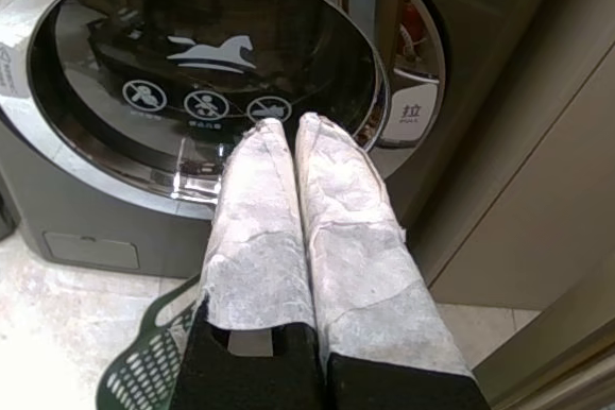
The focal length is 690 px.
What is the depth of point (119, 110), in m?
0.842
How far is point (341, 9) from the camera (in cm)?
67.4
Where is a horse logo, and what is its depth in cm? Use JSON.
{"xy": [216, 57], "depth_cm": 74.9}
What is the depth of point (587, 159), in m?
0.847
